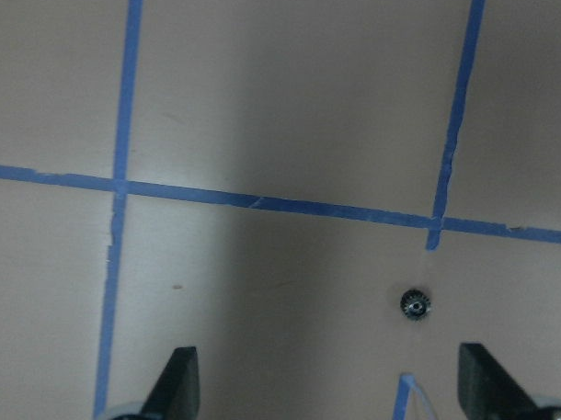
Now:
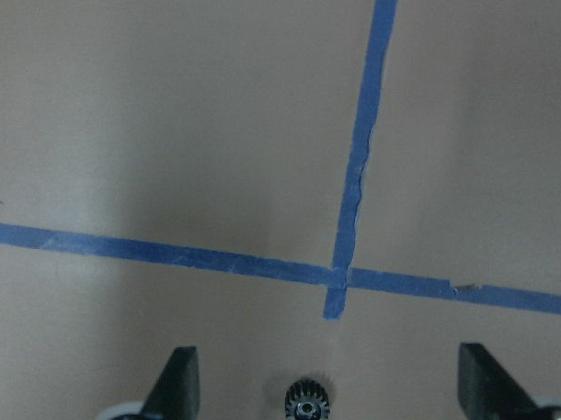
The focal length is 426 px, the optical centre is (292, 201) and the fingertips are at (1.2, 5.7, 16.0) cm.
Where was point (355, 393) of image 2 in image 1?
[444, 298]
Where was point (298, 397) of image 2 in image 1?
[410, 299]
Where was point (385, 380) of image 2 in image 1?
[464, 289]
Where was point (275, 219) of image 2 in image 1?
[397, 186]
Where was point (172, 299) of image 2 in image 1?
[331, 238]
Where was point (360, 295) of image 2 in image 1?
[449, 234]
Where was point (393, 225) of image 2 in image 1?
[471, 189]
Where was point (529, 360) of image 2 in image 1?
[555, 276]
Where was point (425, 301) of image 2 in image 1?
[490, 238]
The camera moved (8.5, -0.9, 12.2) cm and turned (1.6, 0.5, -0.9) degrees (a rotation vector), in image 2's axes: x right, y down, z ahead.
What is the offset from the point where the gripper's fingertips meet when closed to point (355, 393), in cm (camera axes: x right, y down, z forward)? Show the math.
In image 1: (444, 298)
Lens distortion: small
With the camera's turn undone = (444, 298) rotated by (-1.6, -0.5, 0.9) degrees = (439, 313)
Parallax in x = 439 - 355 = 84 px
Pixels from centre = 439 - 292 = 147 px
Depth = (focal length * move right - pixels from centre * move ahead) / parallax = (426 * 8.5 - 147 * 12.2) / 84 = (3621 - 1793.4) / 84 = 1827.6 / 84 = 21.8 cm
Right of the camera = (x - centre x) * depth / focal length = (355 - 292) * 21.8 / 426 = 3.2 cm
Down from the camera = (y - centre y) * depth / focal length = (393 - 201) * 21.8 / 426 = 9.8 cm
From the fingertips = (right, down, depth) - fingertips = (3.2, 9.8, 21.8) - (1.2, 5.7, 16.0) = (2.0, 4.1, 5.8) cm
Between the fingers? no
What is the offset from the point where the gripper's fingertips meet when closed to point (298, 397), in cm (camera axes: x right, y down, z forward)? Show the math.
In image 1: (410, 299)
Lens distortion: small
With the camera's turn undone = (410, 299) rotated by (-1.6, -0.5, 0.9) degrees = (405, 313)
Parallax in x = 405 - 298 = 107 px
Pixels from centre = 405 - 292 = 113 px
Depth = (focal length * move right - pixels from centre * move ahead) / parallax = (426 * 8.5 - 113 * 12.2) / 107 = (3621 - 1378.6) / 107 = 2242.4 / 107 = 21.0 cm
Right of the camera = (x - centre x) * depth / focal length = (298 - 292) * 21.0 / 426 = 0.3 cm
Down from the camera = (y - centre y) * depth / focal length = (397 - 201) * 21.0 / 426 = 9.7 cm
From the fingertips = (right, down, depth) - fingertips = (0.3, 9.7, 21.0) - (1.2, 5.7, 16.0) = (-0.9, 4.0, 5.0) cm
Between the fingers? no
